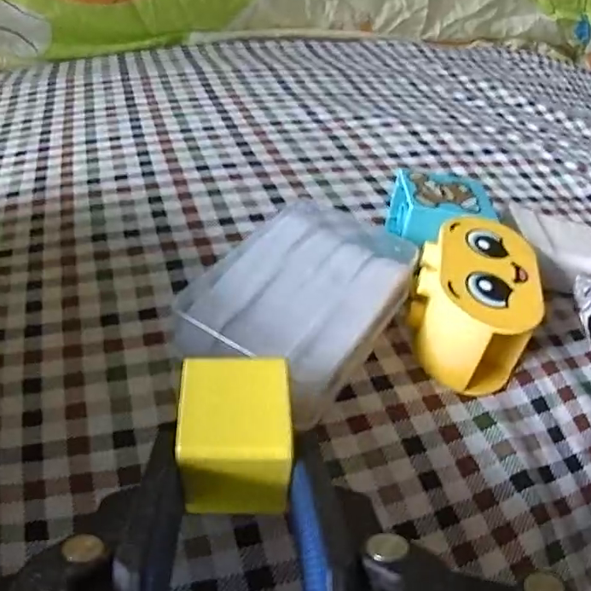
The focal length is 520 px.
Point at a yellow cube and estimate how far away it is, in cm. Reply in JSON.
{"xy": [233, 437], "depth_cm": 10.7}
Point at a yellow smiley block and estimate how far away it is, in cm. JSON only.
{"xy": [474, 314], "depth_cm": 14.2}
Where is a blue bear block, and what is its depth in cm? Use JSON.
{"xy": [427, 198], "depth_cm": 18.8}
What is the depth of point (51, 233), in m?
0.215
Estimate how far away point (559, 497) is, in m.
0.130
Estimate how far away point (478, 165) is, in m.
0.277
